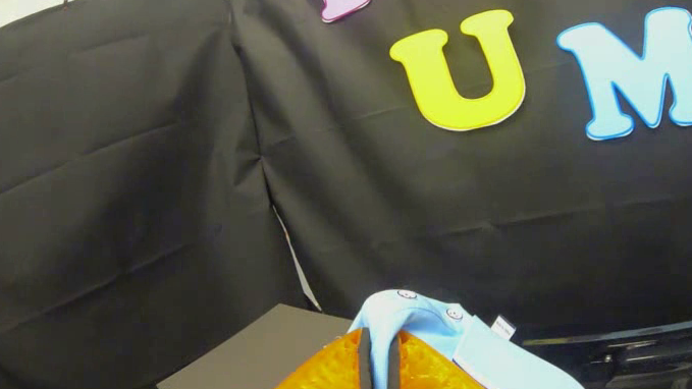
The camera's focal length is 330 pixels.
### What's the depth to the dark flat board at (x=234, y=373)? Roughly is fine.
The distance from the camera to the dark flat board at (x=234, y=373) is 37 cm.

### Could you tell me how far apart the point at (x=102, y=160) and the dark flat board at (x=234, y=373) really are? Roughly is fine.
The straight-line distance between the point at (x=102, y=160) and the dark flat board at (x=234, y=373) is 70 cm.

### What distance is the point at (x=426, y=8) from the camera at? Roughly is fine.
The point at (x=426, y=8) is at a depth of 70 cm.

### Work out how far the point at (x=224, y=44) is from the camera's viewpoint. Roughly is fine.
From the lens, the point at (x=224, y=44) is about 98 cm away.

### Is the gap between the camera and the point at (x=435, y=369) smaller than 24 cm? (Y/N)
Y

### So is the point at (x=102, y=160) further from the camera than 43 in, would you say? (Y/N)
N

